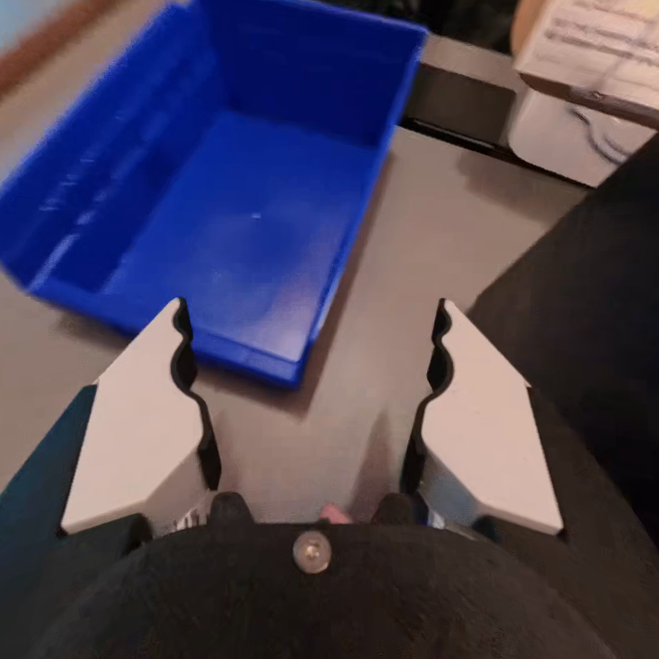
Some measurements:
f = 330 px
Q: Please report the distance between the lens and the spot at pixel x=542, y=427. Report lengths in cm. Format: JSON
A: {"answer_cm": 7.7}
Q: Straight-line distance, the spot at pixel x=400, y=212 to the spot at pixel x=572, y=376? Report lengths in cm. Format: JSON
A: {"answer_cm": 23.5}
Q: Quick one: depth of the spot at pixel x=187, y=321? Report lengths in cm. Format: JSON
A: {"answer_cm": 11.8}
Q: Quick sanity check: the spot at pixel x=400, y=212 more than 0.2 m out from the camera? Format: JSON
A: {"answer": true}
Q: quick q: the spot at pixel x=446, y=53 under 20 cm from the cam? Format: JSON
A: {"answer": false}
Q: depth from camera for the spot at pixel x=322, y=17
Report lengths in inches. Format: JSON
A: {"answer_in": 10.4}
